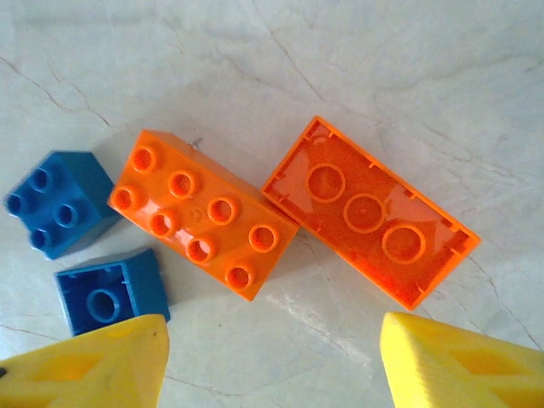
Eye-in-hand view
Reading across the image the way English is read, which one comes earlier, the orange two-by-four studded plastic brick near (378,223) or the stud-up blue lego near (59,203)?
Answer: The stud-up blue lego
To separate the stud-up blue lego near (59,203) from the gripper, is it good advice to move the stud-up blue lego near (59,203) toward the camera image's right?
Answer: No
